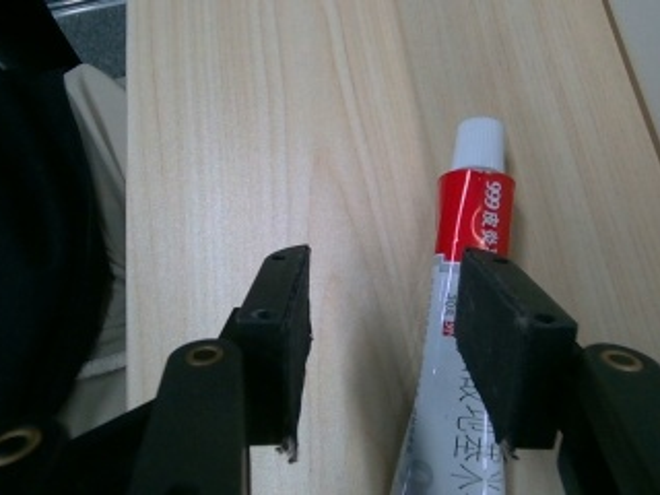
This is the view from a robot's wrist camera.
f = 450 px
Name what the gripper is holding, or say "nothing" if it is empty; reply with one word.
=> Nothing
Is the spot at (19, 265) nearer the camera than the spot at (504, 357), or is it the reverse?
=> The spot at (504, 357), by the look of it.
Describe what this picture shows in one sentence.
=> A red and white tube with a white cap lies on a light wooden surface, seen between the two black jaws of an open gripper.
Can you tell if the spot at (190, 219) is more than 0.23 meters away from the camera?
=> No.
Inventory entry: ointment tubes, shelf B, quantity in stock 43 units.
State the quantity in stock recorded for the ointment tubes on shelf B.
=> The recorded quantity in stock is 43 units.
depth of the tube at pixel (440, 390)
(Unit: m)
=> Looks like 0.110 meters.
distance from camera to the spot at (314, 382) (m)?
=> It's 0.131 meters away.
